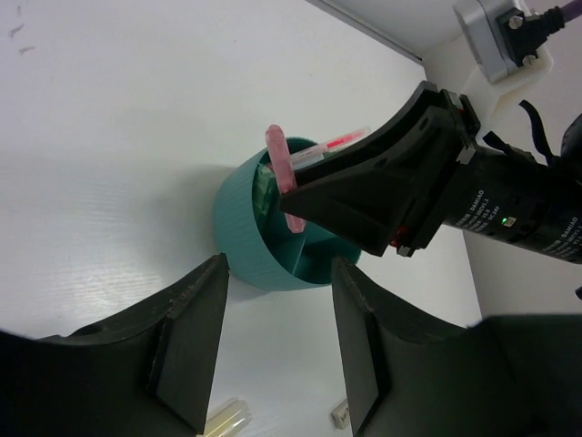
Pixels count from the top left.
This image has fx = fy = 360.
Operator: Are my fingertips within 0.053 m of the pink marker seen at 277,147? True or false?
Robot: False
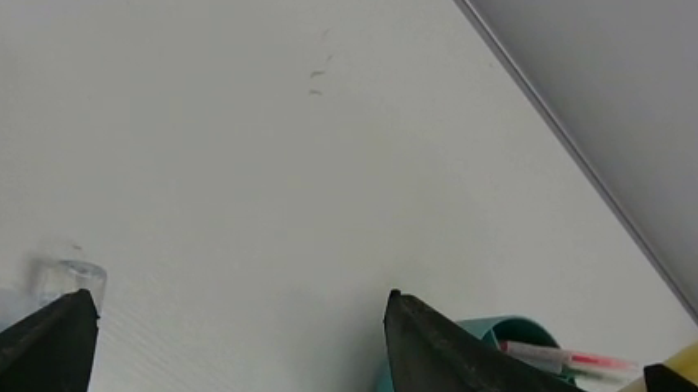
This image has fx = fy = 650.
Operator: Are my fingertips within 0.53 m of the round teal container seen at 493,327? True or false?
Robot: True
